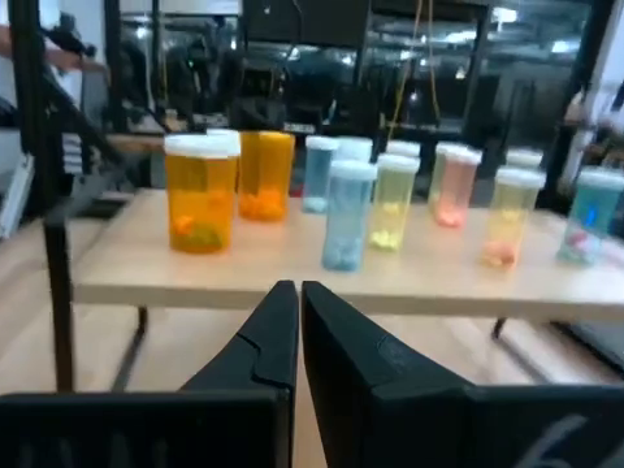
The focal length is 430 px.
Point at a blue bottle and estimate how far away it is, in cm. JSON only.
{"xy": [351, 173], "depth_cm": 23.1}
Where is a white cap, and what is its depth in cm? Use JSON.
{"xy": [602, 177], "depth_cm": 28.0}
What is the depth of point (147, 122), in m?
2.079
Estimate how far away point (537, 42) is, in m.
4.363
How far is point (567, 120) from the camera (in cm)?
391.1
